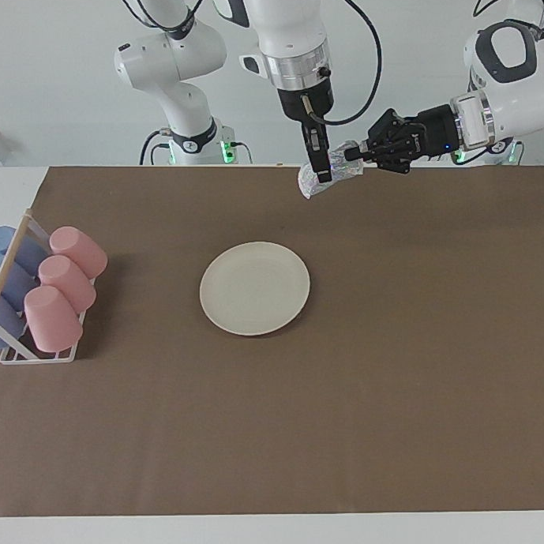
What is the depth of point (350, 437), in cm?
85.6
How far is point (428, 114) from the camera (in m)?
0.742
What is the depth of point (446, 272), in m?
1.064
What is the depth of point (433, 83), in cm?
178.1
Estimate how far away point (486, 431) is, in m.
0.864
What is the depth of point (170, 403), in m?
0.882
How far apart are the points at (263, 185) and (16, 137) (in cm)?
131.5
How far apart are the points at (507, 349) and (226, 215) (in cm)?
68.9
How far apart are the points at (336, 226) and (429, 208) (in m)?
0.231
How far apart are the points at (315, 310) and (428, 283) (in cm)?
25.1
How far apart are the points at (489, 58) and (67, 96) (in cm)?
163.1
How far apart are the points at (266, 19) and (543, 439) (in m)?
0.799
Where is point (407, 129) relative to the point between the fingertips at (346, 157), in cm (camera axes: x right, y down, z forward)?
9.3, -3.3, -4.4
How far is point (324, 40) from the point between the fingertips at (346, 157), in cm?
21.2
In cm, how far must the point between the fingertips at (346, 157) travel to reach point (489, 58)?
26.2
